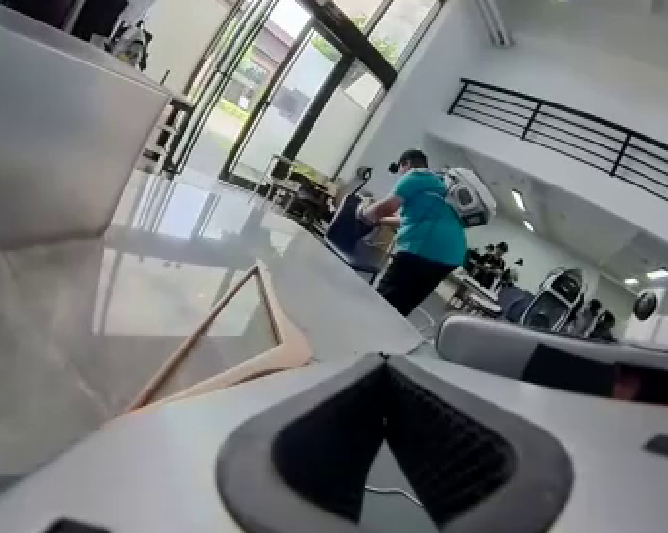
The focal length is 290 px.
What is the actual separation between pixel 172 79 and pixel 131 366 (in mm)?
3450

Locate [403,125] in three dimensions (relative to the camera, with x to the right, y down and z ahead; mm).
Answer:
(1124, -2328, 4424)

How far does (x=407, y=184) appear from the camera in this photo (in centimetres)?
166.7

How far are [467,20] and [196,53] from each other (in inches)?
177.40

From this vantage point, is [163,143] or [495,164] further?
[495,164]

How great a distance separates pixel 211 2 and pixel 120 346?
3.598m

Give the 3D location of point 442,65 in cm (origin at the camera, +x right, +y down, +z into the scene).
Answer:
(180.5, -342.2, 406.7)

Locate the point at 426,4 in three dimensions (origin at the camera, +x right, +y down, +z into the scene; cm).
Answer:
(142.0, -425.5, 349.0)

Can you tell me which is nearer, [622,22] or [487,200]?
[487,200]

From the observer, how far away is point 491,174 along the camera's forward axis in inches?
203.64

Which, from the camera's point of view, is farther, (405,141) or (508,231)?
(508,231)

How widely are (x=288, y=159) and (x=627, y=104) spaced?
5.243m

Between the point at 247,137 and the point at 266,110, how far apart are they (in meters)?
0.428

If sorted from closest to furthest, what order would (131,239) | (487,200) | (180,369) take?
(180,369) → (131,239) → (487,200)

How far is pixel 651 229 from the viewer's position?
100.33 inches

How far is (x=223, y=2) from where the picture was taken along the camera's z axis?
2331mm

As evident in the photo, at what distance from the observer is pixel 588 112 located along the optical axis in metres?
3.078

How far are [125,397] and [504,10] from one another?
6.787 m

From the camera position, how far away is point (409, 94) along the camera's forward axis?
13.444 feet

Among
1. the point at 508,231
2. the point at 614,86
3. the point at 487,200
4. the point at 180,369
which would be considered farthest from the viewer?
the point at 508,231

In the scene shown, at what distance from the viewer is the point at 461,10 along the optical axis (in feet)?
11.531

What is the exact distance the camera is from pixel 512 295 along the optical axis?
3261 mm

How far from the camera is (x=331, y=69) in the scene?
11.446 feet
